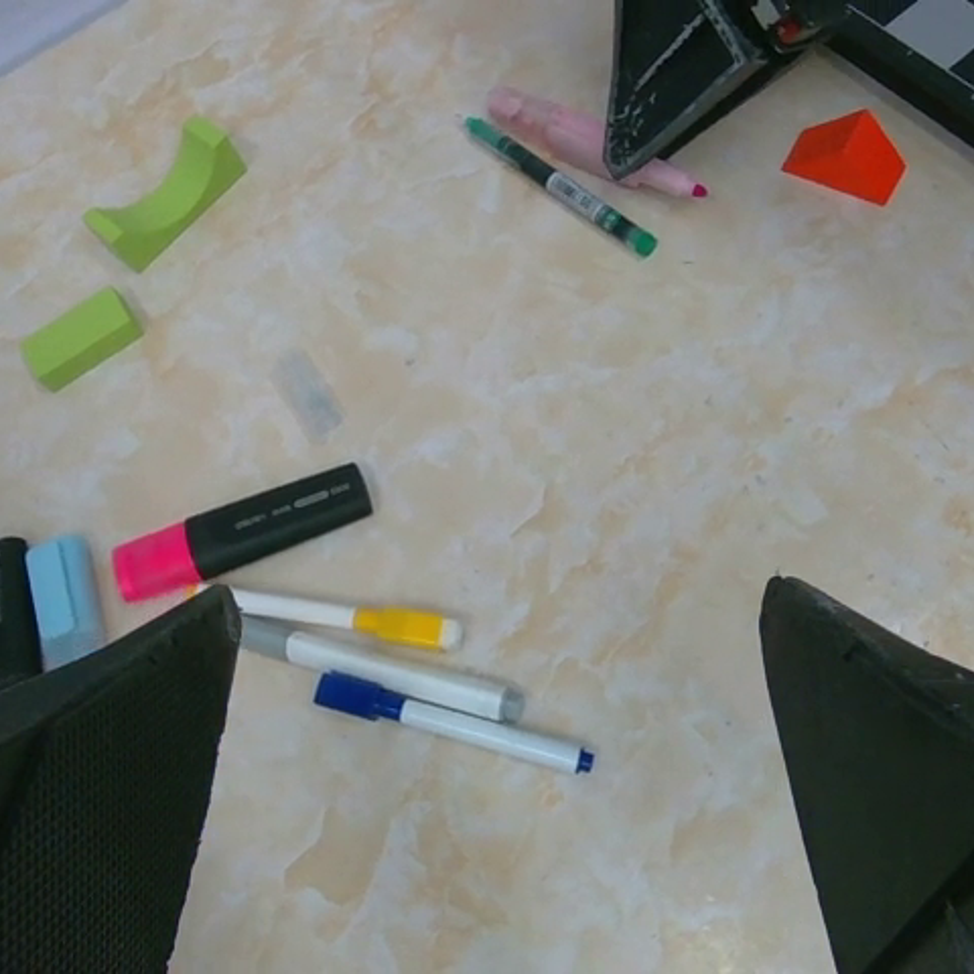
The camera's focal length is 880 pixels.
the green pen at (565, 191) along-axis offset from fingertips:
277 mm
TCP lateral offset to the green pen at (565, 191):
right by 27 mm
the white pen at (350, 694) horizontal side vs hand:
left
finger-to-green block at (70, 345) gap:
328 mm
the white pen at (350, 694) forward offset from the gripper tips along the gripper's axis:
68 mm
